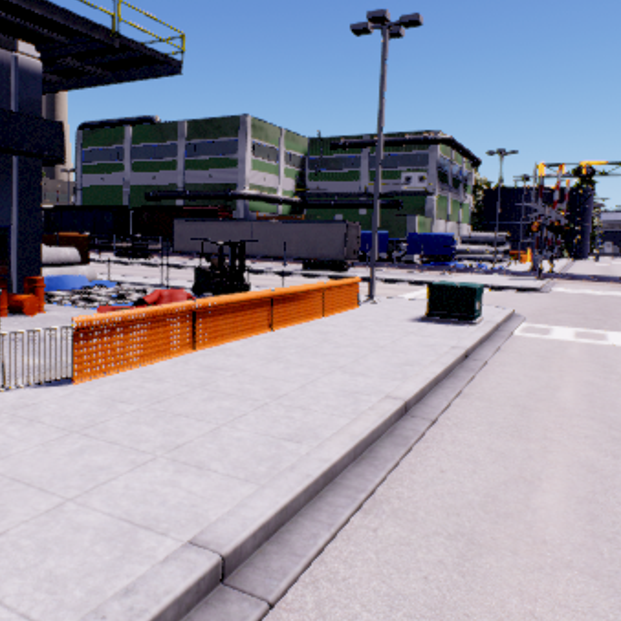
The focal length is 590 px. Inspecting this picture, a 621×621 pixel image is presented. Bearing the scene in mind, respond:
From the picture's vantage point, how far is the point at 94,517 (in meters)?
4.67

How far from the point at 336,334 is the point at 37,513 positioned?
10410 mm

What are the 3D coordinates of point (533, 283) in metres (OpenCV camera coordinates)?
(13.09, -1.74, 37.57)

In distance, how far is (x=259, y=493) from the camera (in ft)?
17.6

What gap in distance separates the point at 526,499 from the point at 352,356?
5.78 metres

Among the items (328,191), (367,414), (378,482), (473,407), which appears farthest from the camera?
(328,191)

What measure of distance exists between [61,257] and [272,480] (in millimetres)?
20201

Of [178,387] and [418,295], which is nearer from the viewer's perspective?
[178,387]

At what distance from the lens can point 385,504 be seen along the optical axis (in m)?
6.04

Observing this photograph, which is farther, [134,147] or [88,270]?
[134,147]

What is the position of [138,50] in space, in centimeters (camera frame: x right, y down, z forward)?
(-504, -757, 1621)

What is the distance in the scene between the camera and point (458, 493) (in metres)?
6.47

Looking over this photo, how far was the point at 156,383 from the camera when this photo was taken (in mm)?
8913

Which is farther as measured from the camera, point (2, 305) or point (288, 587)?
point (2, 305)

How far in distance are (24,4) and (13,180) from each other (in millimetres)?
5310

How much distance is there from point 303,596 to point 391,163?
232ft

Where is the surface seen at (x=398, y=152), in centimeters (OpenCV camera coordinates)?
(994, -1882, 7114)

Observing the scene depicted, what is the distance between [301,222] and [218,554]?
1532 inches

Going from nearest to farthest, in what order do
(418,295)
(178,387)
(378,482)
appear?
(378,482) < (178,387) < (418,295)

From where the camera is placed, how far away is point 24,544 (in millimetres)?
4166

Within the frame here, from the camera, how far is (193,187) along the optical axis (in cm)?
6419

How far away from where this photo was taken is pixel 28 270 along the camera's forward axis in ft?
55.0

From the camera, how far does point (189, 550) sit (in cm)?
430
